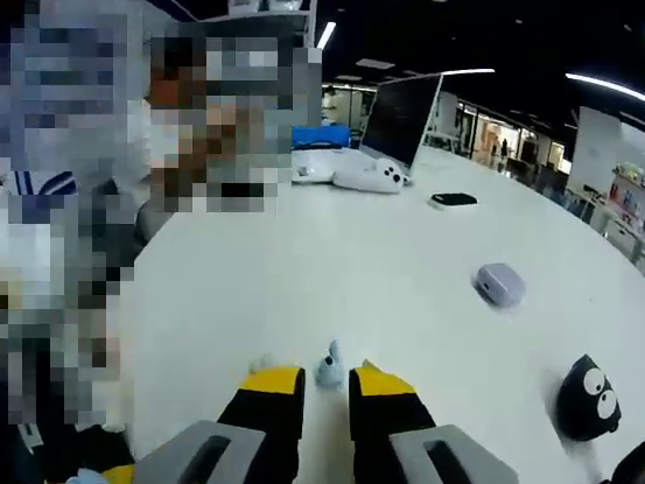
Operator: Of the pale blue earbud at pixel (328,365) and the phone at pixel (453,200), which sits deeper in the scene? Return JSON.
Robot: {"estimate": "phone"}
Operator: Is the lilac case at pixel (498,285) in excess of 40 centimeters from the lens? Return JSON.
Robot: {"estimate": false}
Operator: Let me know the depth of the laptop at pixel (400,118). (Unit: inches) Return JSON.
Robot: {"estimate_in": 21}
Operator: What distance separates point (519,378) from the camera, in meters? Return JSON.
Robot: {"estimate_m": 0.12}
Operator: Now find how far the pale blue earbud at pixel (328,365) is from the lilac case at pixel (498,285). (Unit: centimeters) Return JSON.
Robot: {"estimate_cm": 17}
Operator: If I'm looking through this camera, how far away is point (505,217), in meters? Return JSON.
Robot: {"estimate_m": 0.39}
